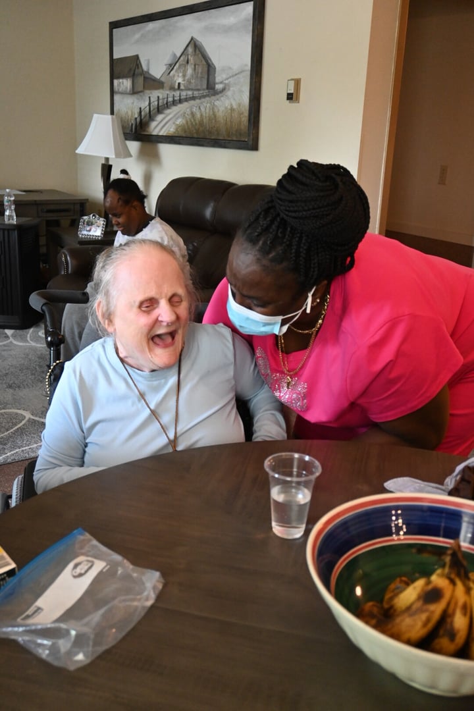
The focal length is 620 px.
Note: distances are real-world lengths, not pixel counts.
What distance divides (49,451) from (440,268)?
0.95 m

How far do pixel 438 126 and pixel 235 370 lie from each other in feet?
14.8

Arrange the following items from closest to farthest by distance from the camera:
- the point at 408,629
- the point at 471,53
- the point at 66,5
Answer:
the point at 408,629 → the point at 471,53 → the point at 66,5

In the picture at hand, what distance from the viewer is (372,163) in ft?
11.3

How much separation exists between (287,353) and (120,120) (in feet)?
15.1

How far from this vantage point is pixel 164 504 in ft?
3.22

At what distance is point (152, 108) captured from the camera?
4973mm

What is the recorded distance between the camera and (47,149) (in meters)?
6.10

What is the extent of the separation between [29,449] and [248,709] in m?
2.37

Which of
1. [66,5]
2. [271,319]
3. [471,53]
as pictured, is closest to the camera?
[271,319]

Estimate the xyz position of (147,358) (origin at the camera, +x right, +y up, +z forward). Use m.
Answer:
(-0.19, -0.01, 1.34)

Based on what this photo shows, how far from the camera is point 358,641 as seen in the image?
2.13ft

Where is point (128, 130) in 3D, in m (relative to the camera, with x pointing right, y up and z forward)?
(-0.93, 1.92, 5.31)

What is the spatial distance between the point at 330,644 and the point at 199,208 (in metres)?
3.63

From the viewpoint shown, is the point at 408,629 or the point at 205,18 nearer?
the point at 408,629

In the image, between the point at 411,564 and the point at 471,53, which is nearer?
the point at 411,564

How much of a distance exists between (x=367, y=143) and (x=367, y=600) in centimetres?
303

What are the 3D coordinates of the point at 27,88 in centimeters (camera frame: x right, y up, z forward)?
(-197, 252, 585)

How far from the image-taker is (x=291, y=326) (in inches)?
52.2

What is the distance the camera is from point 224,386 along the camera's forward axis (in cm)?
142

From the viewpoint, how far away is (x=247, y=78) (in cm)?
402

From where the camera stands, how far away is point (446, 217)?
527 cm

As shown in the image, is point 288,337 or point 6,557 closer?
point 6,557
